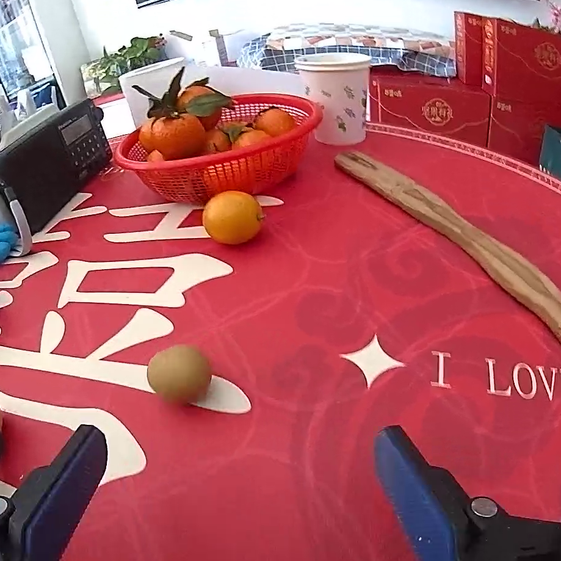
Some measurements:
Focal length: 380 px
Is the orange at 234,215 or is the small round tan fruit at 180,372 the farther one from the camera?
the orange
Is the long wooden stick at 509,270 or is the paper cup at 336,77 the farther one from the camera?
the paper cup
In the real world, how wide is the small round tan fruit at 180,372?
around 1.1 inches
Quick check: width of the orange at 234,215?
around 1.4 inches
